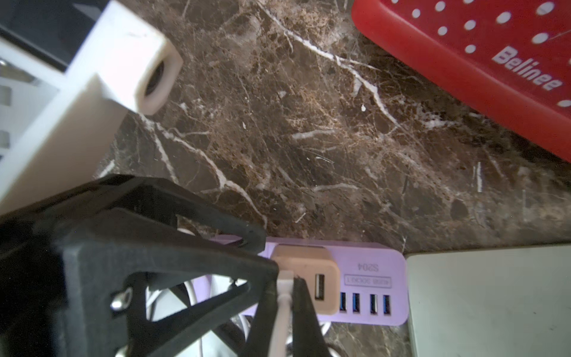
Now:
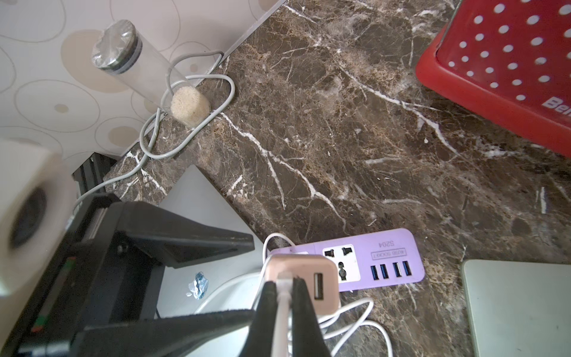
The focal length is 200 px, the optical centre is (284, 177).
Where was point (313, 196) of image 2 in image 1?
[223, 187]
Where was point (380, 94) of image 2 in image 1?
[310, 45]
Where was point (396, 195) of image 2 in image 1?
[329, 179]
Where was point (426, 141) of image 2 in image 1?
[363, 109]
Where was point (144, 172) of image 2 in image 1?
out of view
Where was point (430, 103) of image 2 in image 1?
[368, 60]
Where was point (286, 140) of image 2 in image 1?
[183, 106]
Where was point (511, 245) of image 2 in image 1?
[450, 231]
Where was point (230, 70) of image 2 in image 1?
out of view
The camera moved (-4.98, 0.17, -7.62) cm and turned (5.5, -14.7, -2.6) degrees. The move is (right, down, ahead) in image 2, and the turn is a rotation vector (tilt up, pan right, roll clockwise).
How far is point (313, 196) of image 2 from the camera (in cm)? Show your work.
Same point in image 1: (223, 187)
Lens distortion: small
With the camera's turn undone = (223, 187) rotated by (-5.5, 14.7, 2.6) degrees = (275, 204)
Parallax in x = 275 - 313 = -38 px
Pixels from centre = 275 - 284 = -9 px
Depth = (focal length · move right - pixels from centre · move ahead) / parallax = (200 · (-4.98) - (-9) · (-7.62)) / (-38) = (-996 - 68.58) / (-38) = -1064.58 / (-38) = 28.0 cm
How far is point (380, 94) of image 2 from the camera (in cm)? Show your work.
Same point in image 1: (310, 45)
Lens distortion: small, but non-square pixels can throw off triangulation
Estimated depth ≈ 28.8 cm
